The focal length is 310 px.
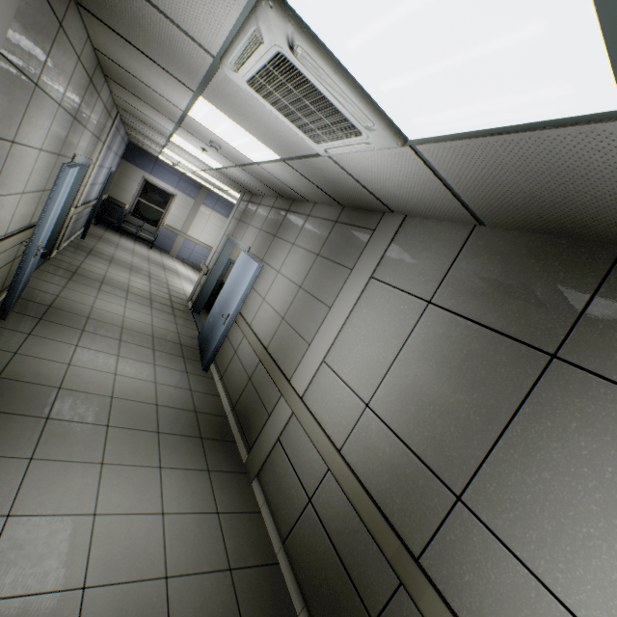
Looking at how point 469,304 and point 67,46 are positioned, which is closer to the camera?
point 469,304

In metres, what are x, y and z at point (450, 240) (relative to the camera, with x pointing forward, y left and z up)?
(2.56, -1.18, 0.56)

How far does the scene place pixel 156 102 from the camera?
13.1ft

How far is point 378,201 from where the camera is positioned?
3066 millimetres

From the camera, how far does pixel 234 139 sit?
3.69 meters

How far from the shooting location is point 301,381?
3367 millimetres

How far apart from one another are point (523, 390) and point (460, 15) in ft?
5.90

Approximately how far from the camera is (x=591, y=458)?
1.49 meters

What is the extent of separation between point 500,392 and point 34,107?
4.15 metres

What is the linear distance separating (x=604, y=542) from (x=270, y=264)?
461cm

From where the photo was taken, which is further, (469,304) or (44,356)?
(44,356)

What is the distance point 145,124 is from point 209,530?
694 centimetres

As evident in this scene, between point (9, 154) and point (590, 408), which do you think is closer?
point (590, 408)

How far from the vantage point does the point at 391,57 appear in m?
1.27

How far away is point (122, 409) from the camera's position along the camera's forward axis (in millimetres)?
3457

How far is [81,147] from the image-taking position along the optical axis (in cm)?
474

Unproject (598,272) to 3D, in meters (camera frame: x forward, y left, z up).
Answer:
(1.72, -1.62, 0.20)

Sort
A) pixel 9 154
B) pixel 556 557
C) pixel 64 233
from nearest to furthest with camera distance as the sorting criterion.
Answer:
pixel 556 557 → pixel 9 154 → pixel 64 233

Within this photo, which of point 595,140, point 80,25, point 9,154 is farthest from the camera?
point 80,25

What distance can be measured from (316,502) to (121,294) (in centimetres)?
592

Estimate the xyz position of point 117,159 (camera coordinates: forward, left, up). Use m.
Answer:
(10.20, 6.33, 4.93)

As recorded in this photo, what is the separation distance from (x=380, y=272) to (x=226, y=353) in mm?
3241

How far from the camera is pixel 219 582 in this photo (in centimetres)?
231
